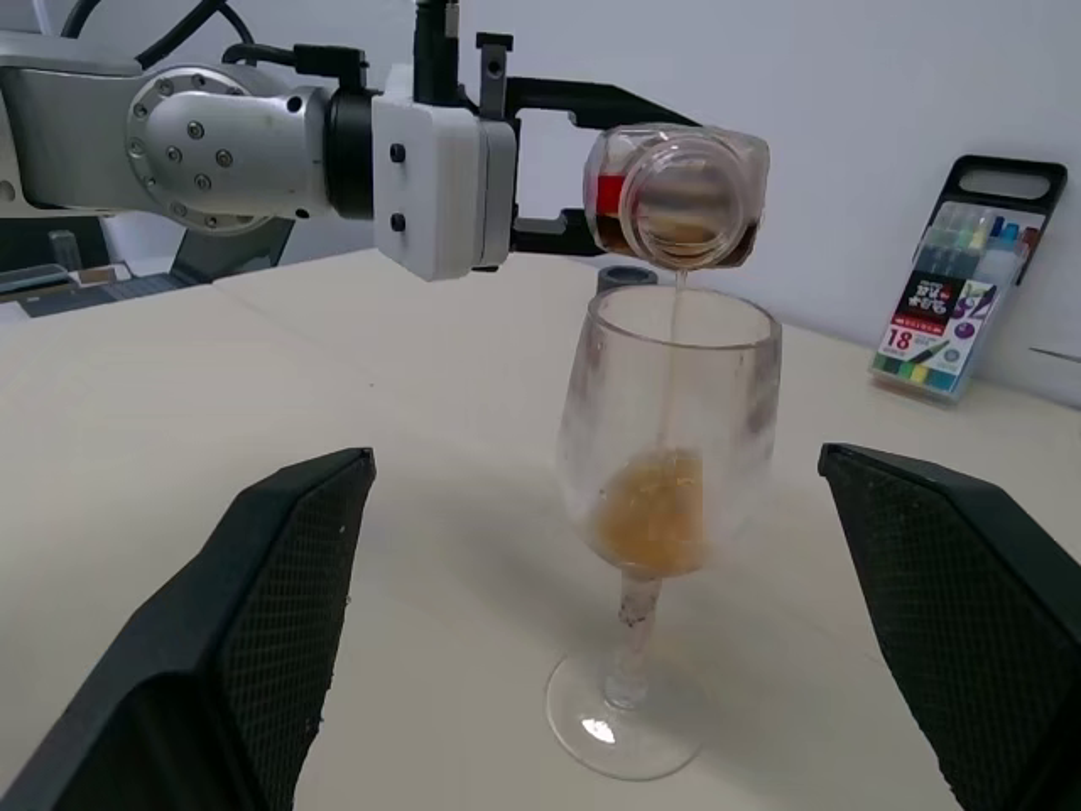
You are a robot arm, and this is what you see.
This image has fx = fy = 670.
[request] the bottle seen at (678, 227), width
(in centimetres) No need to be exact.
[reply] 5
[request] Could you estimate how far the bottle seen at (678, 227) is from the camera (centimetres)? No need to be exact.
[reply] 20
